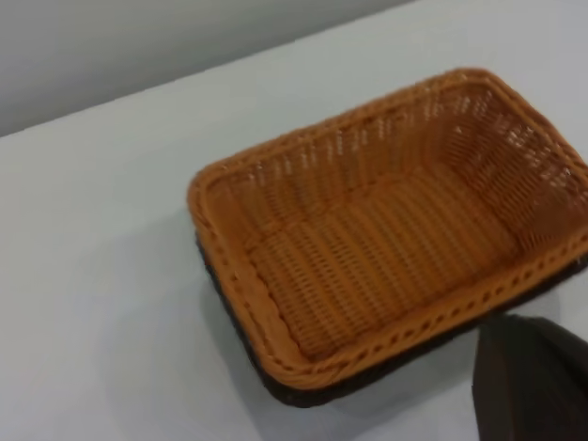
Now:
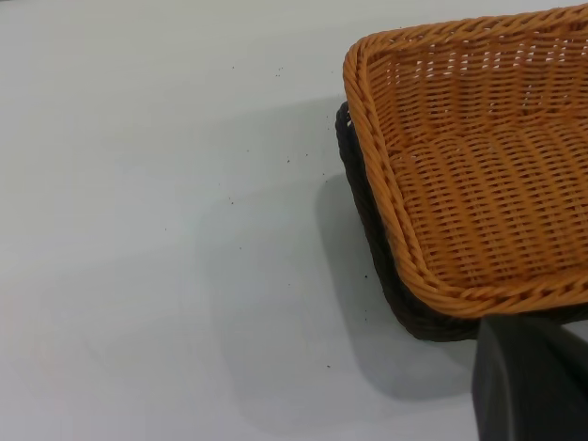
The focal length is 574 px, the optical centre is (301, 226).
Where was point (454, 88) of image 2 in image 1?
[286, 188]
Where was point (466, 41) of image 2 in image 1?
[284, 153]
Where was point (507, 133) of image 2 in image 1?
[341, 210]
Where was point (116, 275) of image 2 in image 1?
[31, 419]
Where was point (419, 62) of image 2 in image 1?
[251, 176]
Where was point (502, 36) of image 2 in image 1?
[312, 141]
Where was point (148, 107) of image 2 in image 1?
[31, 250]
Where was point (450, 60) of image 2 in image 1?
[276, 169]
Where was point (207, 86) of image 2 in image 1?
[82, 217]
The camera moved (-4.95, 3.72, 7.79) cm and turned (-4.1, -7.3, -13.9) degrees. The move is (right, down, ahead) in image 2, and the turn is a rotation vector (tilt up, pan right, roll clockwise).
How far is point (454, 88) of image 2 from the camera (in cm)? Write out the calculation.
In image 1: (286, 188)
Lens distortion: small
With the camera's turn undone = (286, 188) rotated by (4.1, 7.3, 13.9) degrees = (374, 153)
Disparity in x = 374 - 454 = -80 px
Pixels from centre = 374 - 301 = 73 px
Depth = (focal length × move right - pixels from centre × move ahead) / disparity = (574 × (-4.95) - 73 × 7.79) / (-80) = (-2841.3 - 568.67) / (-80) = -3409.97 / (-80) = 42.6 cm
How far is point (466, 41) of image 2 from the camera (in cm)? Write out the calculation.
In image 1: (284, 153)
Lens distortion: small
With the camera's turn undone = (284, 153) rotated by (4.1, 7.3, 13.9) degrees = (380, 117)
Disparity in x = 380 - 466 = -86 px
Pixels from centre = 380 - 301 = 79 px
Depth = (focal length × move right - pixels from centre × move ahead) / disparity = (574 × (-4.95) - 79 × 7.79) / (-86) = (-2841.3 - 615.41) / (-86) = -3456.71 / (-86) = 40.2 cm
